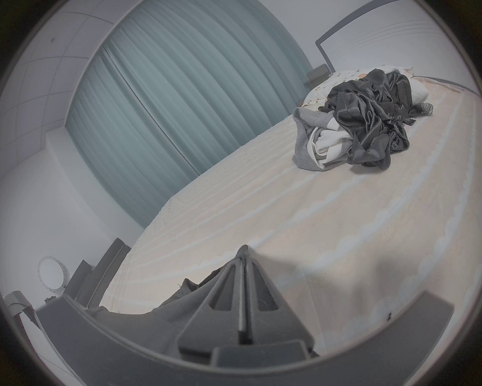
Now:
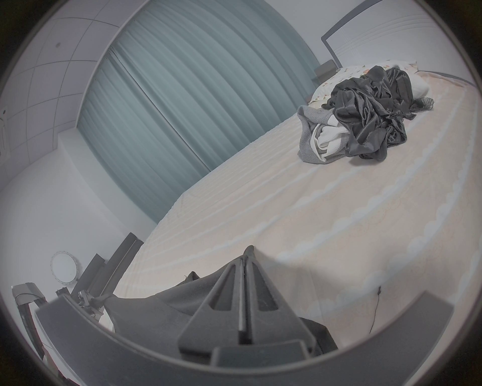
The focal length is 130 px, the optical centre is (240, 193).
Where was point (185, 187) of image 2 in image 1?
[174, 191]
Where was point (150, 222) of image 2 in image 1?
[138, 228]
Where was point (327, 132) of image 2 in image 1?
[326, 137]
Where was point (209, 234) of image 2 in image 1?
[197, 247]
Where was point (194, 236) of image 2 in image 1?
[180, 248]
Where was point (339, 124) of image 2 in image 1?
[340, 128]
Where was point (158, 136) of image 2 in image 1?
[146, 138]
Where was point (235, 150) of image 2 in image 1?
[225, 154]
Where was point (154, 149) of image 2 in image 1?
[142, 151]
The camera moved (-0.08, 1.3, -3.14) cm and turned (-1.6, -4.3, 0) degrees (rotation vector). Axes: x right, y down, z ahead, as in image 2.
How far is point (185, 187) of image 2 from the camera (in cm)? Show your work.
Match in image 1: (174, 191)
Lens distortion: too large to triangulate
Depth by eye ≈ 177.9 cm
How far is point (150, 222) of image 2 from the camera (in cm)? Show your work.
Match in image 1: (138, 228)
Lens distortion: too large to triangulate
Depth by eye ≈ 212.0 cm
